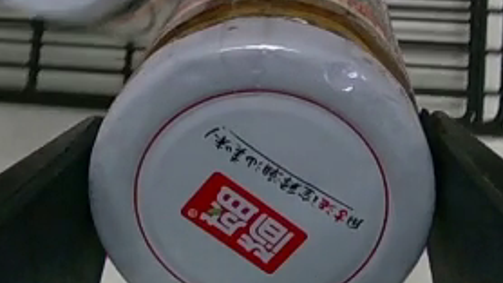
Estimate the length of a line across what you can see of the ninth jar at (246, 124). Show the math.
Physical size ≈ 5.6 cm
Edge pixels: (145, 59), (425, 239)
Apparent size = √((425 - 145)² + (239 - 59)²) = 333 px
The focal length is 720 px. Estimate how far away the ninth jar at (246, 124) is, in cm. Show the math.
Distance from the camera = focal length × physical size / apparent size = 720 × 5.6 / 333 = 12.1 cm
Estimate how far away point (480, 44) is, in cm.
43.6
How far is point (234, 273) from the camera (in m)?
0.124
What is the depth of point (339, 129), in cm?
11.4
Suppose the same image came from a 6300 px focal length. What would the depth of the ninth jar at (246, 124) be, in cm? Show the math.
Distance from the camera = focal length × physical size / apparent size = 6300 × 5.6 / 333 = 105.9 cm
